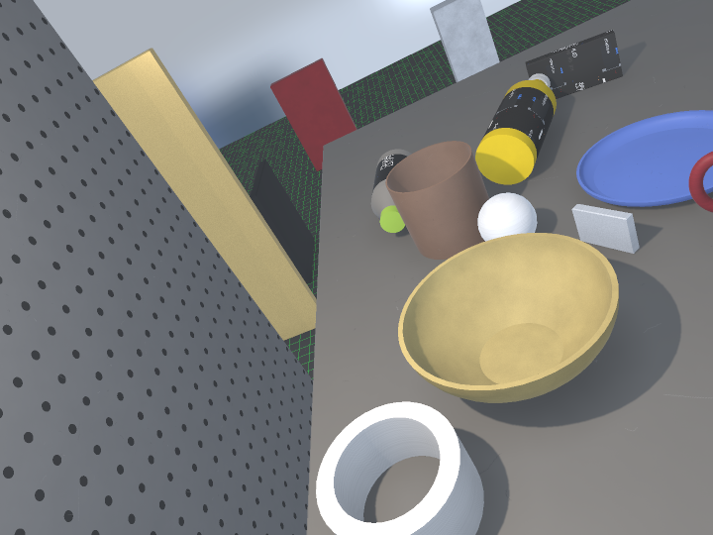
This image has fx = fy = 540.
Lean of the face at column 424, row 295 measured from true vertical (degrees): 14
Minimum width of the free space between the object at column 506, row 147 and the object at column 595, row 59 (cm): 0.7
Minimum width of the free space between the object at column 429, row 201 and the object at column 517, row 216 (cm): 0.5
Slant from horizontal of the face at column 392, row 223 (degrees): 90
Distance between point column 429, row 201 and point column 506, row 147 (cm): 13.8
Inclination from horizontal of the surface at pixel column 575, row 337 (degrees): 38
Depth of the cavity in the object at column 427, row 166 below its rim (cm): 8.6
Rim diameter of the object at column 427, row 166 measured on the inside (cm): 9.2
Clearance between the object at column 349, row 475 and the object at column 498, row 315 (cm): 1.4
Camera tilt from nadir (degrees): 59
